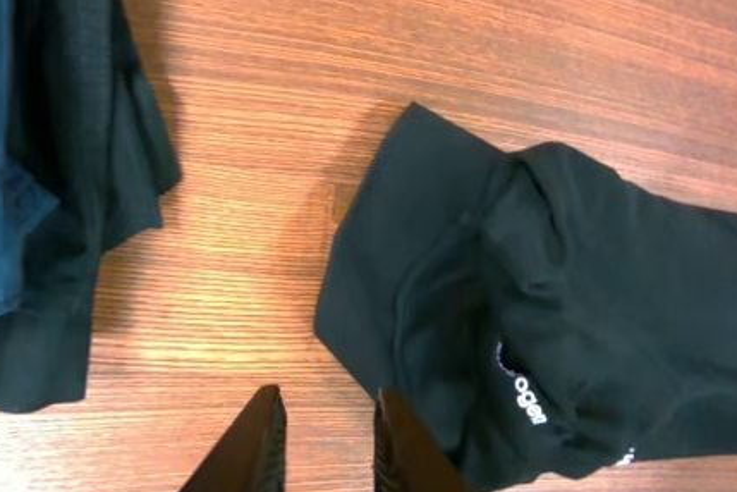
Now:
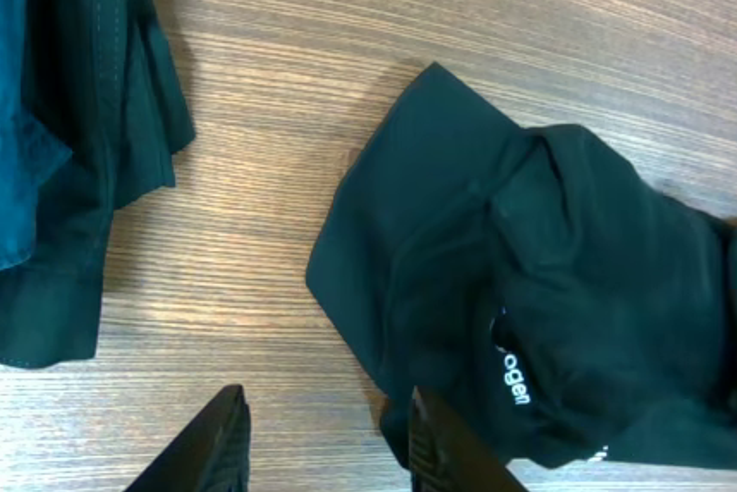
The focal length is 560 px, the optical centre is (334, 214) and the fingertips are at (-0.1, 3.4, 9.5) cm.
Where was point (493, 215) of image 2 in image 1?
[485, 242]
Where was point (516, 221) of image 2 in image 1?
[507, 243]
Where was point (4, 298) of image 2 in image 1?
out of view
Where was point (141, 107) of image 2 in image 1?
[127, 152]
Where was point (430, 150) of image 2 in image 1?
[414, 184]
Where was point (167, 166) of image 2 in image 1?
[154, 207]
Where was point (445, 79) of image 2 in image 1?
[430, 116]
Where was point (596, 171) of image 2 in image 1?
[581, 186]
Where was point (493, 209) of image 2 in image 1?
[484, 235]
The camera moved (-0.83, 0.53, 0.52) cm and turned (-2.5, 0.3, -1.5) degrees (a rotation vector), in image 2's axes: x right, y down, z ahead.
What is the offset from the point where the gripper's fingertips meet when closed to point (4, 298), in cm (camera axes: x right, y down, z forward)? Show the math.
Same point in image 1: out of view, so can't triangulate
Estimated depth ≈ 19.7 cm
Right of the camera ≈ -11.8 cm
Down from the camera ≈ 3.0 cm
Offset = (right, down, depth) - fingertips = (-11.8, 3.0, 19.7) - (-0.1, 3.4, 9.5) = (-11.7, -0.4, 10.2) cm
Between the fingers? no
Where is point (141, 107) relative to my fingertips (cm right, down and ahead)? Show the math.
Same point in image 1: (127, 152)
Lens distortion: small
Without the rotation = (127, 152) rotated by (2.5, -0.3, 1.5) degrees = (124, 121)
Parallax in x = 124 - 141 = -17 px
Pixels from centre = 124 - 334 = -210 px
Depth = (focal length × move right - pixels from centre × move ahead) / parallax = (560 × (-0.83) - (-210) × 0.52) / (-17) = (-464.8 - (-109.2)) / (-17) = -355.6 / (-17) = 20.9 cm
Right of the camera = (x - centre x) × depth / focal length = (141 - 334) × 20.9 / 560 = -7.2 cm
Down from the camera = (y - centre y) × depth / focal length = (107 - 214) × 20.9 / 560 = -4.0 cm
Offset = (right, down, depth) - fingertips = (-7.2, -4.0, 20.9) - (-0.1, 3.4, 9.5) = (-7.1, -7.4, 11.4) cm
Between the fingers? no
